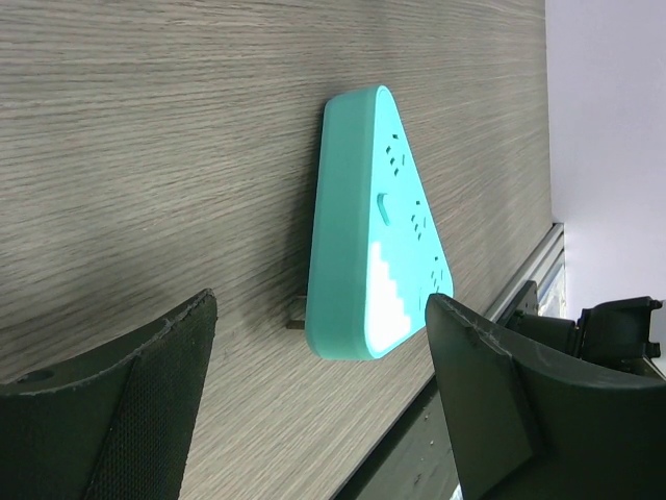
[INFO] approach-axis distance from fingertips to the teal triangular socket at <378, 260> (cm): 3.3
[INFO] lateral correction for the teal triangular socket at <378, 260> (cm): 2.3 right
